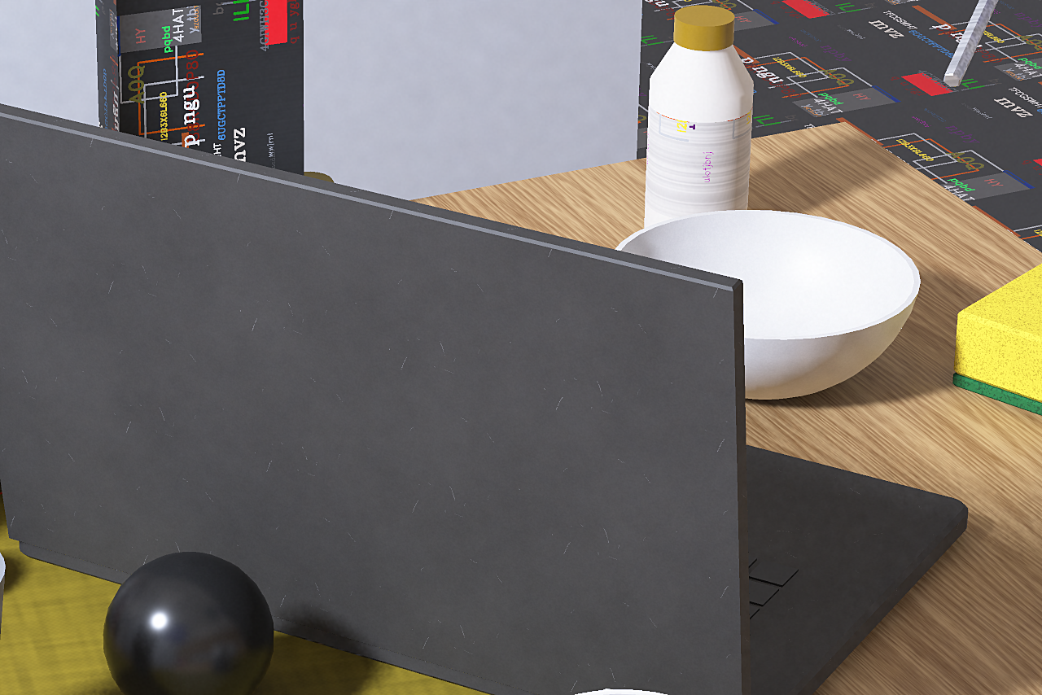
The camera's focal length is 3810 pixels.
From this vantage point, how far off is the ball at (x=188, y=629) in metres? 1.45 metres
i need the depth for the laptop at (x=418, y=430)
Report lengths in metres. 1.46 metres
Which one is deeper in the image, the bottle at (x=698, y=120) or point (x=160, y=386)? The bottle at (x=698, y=120)
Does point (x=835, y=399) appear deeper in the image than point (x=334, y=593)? Yes
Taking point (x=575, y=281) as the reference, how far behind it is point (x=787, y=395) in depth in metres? 0.37 metres
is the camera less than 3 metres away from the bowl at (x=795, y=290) Yes
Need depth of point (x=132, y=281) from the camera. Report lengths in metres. 1.49 metres
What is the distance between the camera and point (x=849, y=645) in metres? 1.55 metres
